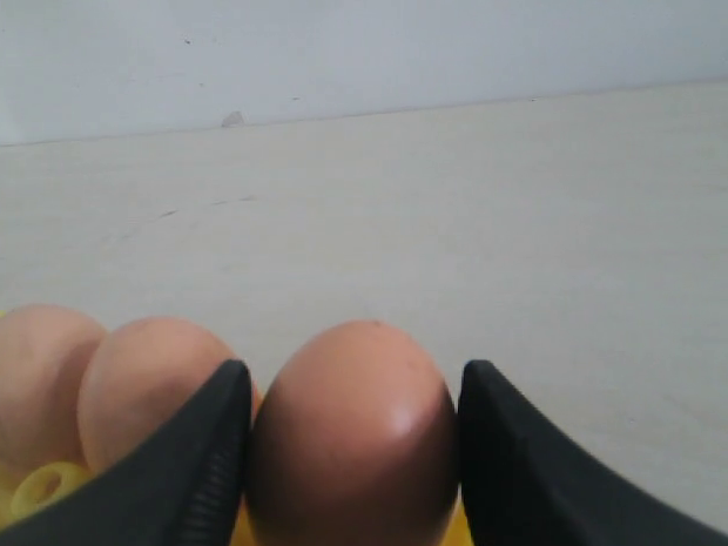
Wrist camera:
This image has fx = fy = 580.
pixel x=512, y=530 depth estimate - 6.9 centimeters.
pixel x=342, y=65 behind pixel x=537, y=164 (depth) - 8.5 centimeters.
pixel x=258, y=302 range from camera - 26.0 centimeters.
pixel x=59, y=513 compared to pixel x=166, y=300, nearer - Pixel x=59, y=513.
